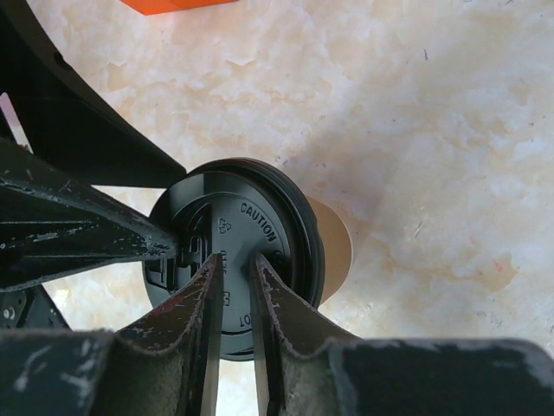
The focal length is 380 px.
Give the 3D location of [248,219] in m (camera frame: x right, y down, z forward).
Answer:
(-0.012, 0.005, 0.152)

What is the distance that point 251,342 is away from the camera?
5.87 inches

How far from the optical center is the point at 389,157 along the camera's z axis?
0.746 feet

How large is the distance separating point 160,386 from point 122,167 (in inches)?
6.25

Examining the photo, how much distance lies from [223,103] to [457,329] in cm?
21.7

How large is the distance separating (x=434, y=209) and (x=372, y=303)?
65 mm

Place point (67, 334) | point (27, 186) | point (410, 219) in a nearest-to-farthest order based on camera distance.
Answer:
point (67, 334)
point (27, 186)
point (410, 219)

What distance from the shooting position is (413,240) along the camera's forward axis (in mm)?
218

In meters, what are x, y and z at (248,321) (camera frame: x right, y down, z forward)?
(-0.011, 0.045, 0.150)

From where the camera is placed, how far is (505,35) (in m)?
0.203

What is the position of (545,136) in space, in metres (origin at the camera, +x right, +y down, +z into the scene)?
(0.131, -0.035, 0.192)

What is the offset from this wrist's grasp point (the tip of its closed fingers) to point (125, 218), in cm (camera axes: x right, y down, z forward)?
(-4.4, -1.7, -0.7)

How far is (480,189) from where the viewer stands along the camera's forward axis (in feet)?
0.669

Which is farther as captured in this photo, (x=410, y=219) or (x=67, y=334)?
(x=410, y=219)

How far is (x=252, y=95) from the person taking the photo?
0.276 m

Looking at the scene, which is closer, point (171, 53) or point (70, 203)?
point (70, 203)

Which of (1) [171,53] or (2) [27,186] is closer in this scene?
(2) [27,186]

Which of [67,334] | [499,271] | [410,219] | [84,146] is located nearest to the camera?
[67,334]

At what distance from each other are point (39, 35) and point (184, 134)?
158 millimetres

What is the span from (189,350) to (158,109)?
29.9cm

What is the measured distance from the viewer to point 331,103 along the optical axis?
0.246m

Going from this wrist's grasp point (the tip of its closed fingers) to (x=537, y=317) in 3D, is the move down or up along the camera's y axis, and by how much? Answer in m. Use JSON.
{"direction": "down", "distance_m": 0.032}

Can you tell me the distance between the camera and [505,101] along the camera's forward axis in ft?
0.660

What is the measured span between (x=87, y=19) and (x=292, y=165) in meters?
0.301

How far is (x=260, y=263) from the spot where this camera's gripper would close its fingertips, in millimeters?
21

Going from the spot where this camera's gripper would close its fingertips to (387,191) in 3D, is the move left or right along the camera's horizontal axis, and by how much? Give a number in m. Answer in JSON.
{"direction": "right", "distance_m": 0.080}

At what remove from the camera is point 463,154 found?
20.9 cm
